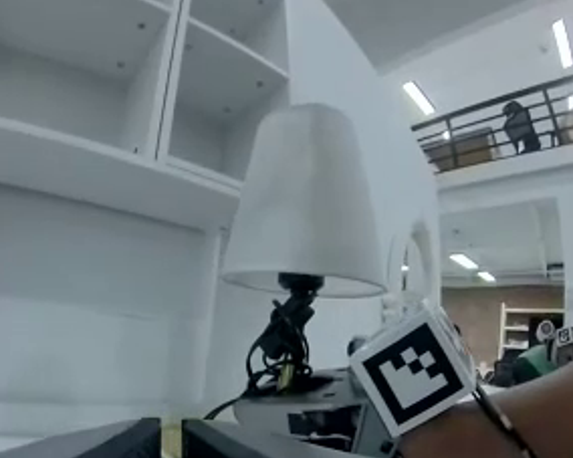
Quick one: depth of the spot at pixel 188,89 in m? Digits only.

0.678

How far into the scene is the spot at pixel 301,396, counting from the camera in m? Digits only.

0.242

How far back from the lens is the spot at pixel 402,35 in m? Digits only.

4.092

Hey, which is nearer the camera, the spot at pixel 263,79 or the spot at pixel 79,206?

spot at pixel 79,206

